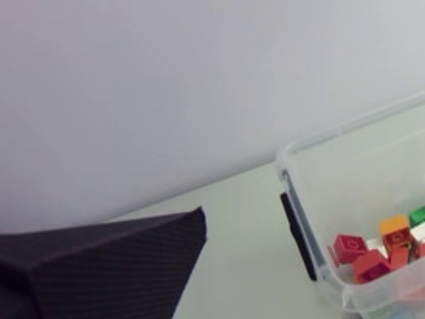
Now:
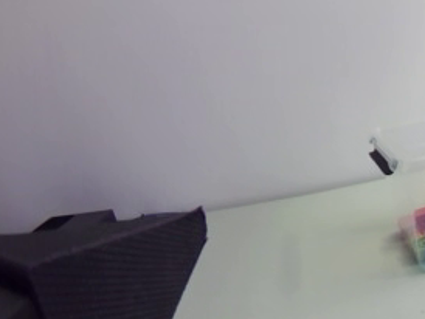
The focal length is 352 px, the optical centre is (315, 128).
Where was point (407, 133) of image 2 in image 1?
[335, 145]
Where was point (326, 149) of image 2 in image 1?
[225, 127]
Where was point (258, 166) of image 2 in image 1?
[143, 162]
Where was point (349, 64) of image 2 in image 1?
[240, 7]
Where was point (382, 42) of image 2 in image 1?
out of view
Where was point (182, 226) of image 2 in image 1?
on the gripper
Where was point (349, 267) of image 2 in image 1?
out of view
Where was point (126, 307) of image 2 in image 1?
on the gripper
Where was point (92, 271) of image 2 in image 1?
on the gripper
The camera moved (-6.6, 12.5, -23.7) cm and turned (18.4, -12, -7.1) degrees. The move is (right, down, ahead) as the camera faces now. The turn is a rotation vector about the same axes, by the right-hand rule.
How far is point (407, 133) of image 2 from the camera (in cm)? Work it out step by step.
In image 1: (335, 145)
Lens distortion: small
Corrected for the turn = (335, 145) rotated by (-18.4, 12, 7.1) degrees = (406, 275)
Shift in y = 275 − 133 = 142 px
Pixels from centre = 275 − 128 = 147 px
Depth = (focal length × move down − pixels from centre × move ahead) / shift = (352 × 12.5 − 147 × (-23.7)) / 142 = (4400 − (-3483.9)) / 142 = 7883.9 / 142 = 55.5 cm
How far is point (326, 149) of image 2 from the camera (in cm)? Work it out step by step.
In image 1: (225, 127)
Lens distortion: small
Corrected for the turn = (225, 127) rotated by (-18.4, 12, 7.1) degrees = (292, 235)
Shift in y = 235 − 149 = 86 px
Pixels from centre = 235 − 128 = 107 px
Depth = (focal length × move down − pixels from centre × move ahead) / shift = (352 × 12.5 − 107 × (-23.7)) / 86 = (4400 − (-2535.9)) / 86 = 6935.9 / 86 = 80.6 cm
